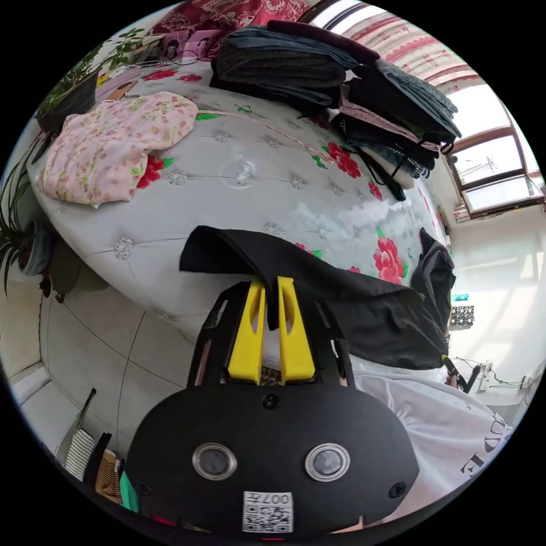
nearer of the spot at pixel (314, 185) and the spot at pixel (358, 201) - the spot at pixel (314, 185)
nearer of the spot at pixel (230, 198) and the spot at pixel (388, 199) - the spot at pixel (230, 198)
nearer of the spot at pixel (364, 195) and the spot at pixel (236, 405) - the spot at pixel (236, 405)
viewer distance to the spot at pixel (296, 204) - 37 cm
